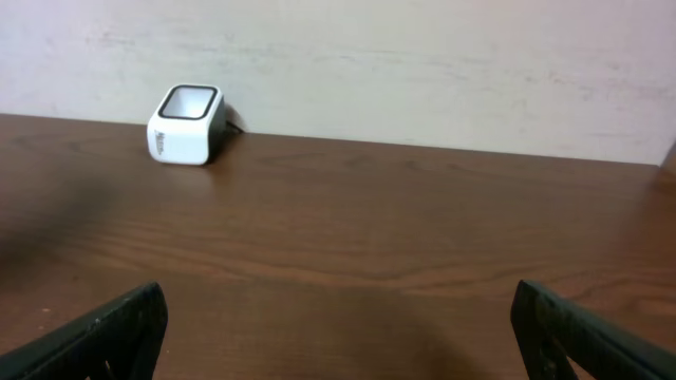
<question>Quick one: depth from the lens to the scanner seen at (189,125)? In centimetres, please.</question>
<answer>Somewhere near 46.9 centimetres.</answer>
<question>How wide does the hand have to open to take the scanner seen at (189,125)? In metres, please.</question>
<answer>Looks like 0.119 metres.</answer>
